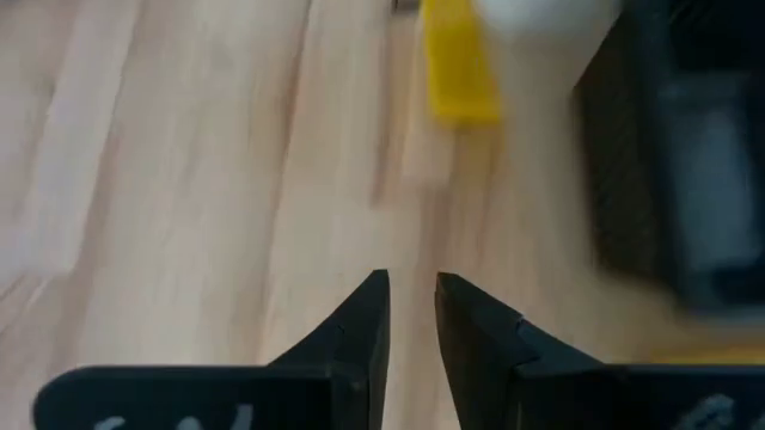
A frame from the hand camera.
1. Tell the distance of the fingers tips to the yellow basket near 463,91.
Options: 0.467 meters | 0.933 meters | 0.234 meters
0.234 meters
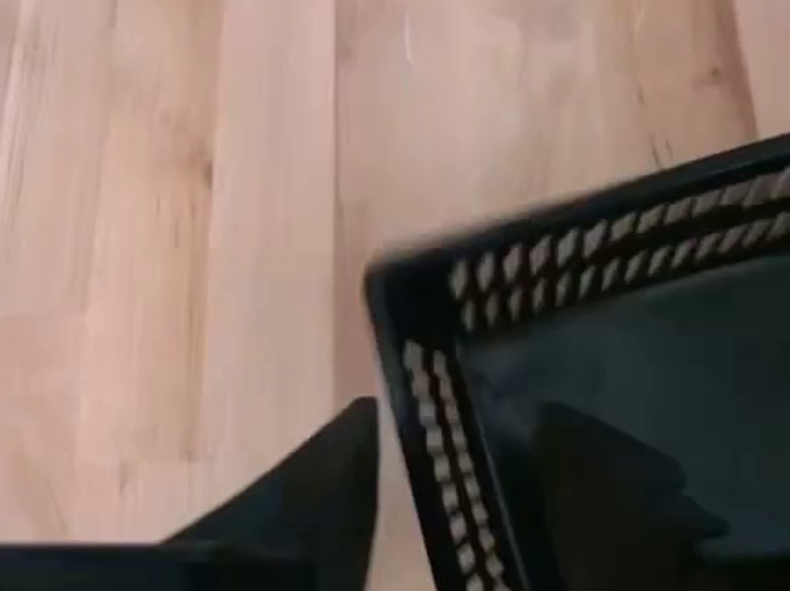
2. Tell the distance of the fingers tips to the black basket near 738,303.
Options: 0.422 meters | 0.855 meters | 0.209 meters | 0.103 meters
0.103 meters
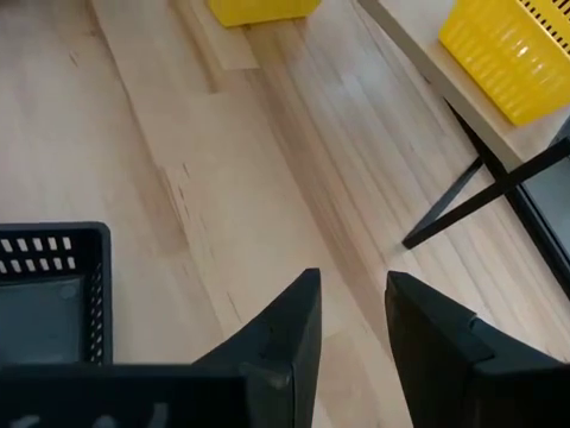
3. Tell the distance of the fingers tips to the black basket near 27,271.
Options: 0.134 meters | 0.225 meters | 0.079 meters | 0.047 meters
0.225 meters
